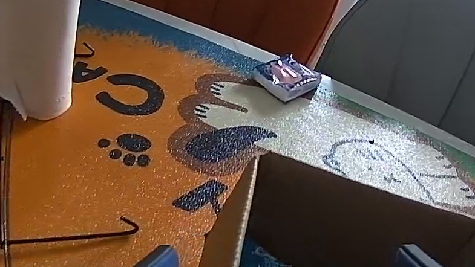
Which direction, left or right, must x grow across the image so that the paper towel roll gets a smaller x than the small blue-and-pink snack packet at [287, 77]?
Right
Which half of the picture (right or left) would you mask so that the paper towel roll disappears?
Left
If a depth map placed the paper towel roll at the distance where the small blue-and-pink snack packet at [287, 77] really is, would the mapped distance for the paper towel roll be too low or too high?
Too high
